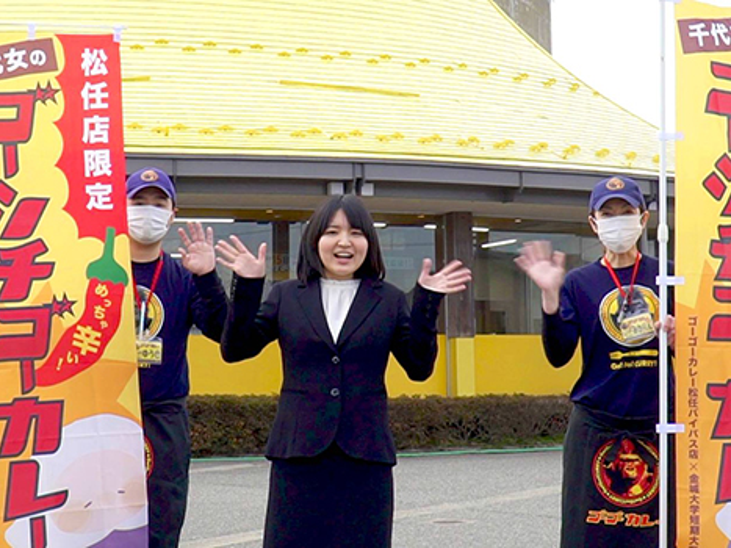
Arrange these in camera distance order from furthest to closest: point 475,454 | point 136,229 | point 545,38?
point 545,38, point 475,454, point 136,229

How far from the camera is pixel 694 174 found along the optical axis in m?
5.04

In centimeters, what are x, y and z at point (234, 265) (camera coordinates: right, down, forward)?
(-52, -3, 462)

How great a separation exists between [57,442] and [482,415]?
12028mm

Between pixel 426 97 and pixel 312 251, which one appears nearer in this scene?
pixel 312 251

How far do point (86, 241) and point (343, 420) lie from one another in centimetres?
140

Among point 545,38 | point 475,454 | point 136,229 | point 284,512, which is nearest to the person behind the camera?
point 284,512

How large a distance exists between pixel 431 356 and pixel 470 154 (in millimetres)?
12281

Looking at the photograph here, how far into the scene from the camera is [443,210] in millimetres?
17846

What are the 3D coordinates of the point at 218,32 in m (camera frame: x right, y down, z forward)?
(-2.21, -3.63, 17.64)

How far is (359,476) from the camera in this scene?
444 cm

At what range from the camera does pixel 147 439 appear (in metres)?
5.14

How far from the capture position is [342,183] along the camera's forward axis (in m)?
15.8

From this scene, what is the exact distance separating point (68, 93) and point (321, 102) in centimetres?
1200

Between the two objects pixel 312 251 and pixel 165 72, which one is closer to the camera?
pixel 312 251

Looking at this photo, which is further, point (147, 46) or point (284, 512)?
point (147, 46)

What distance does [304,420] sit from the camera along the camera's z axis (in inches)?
175

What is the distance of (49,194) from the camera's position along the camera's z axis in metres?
4.97

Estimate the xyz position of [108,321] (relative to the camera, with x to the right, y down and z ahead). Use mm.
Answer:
(-1090, 203, 4986)

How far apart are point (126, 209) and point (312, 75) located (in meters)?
12.7

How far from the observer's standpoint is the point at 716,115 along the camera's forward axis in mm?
5073

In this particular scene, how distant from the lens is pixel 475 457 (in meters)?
15.4

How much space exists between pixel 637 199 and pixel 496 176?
11.2 metres
